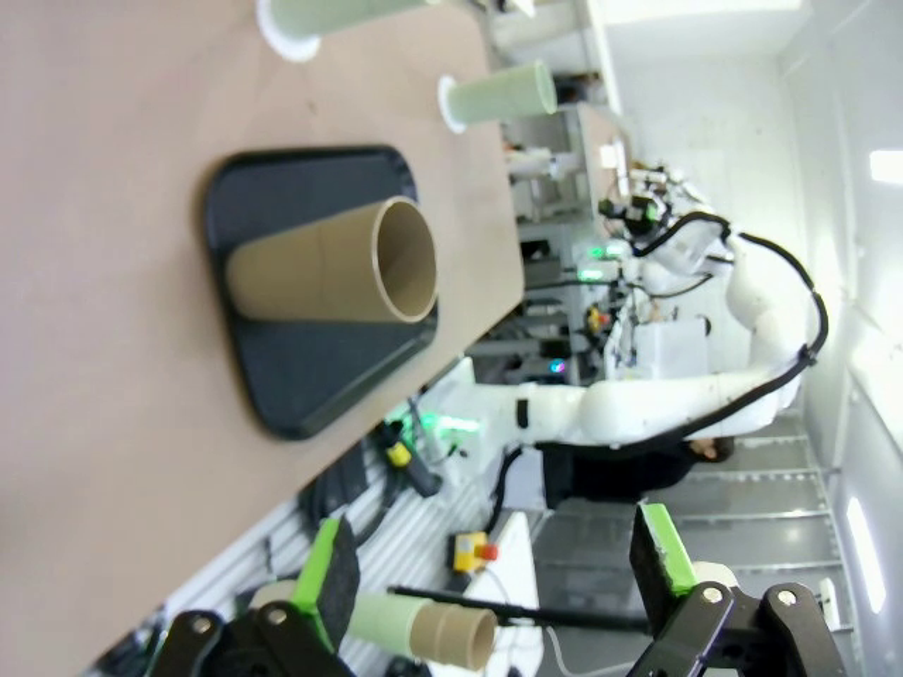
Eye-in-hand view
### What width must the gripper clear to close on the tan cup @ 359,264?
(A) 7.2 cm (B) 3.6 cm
A

